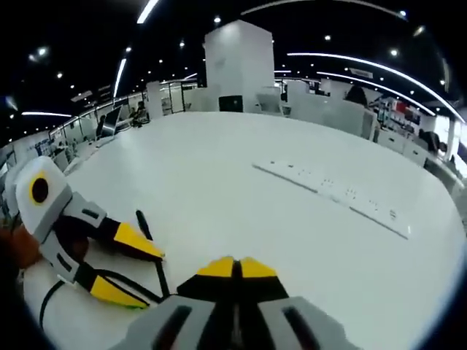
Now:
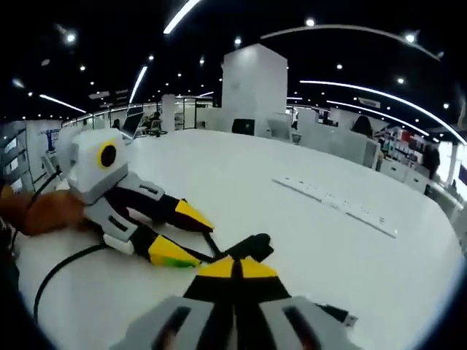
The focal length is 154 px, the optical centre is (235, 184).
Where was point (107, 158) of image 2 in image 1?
[41, 192]
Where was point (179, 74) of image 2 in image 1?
[161, 60]
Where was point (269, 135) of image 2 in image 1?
[258, 110]
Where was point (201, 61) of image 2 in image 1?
[181, 44]
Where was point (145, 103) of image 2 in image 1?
[130, 94]
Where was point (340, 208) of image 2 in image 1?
[342, 202]
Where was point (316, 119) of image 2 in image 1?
[306, 90]
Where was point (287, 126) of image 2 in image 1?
[277, 99]
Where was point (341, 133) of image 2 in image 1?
[334, 103]
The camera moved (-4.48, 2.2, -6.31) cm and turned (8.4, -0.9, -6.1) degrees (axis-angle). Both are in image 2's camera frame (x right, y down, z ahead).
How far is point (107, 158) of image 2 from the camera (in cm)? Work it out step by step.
Same point in image 1: (41, 192)
Lens distortion: too large to triangulate
Depth: about 11.1 cm
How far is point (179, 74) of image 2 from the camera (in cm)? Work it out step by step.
Same point in image 1: (161, 60)
Lens distortion: too large to triangulate
Depth: about 384.9 cm
